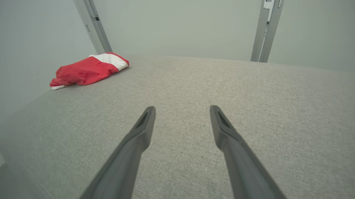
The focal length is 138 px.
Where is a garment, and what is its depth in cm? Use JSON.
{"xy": [87, 71], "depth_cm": 38.2}
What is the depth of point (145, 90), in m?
0.320
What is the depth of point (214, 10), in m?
0.611
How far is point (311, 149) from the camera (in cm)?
16.5
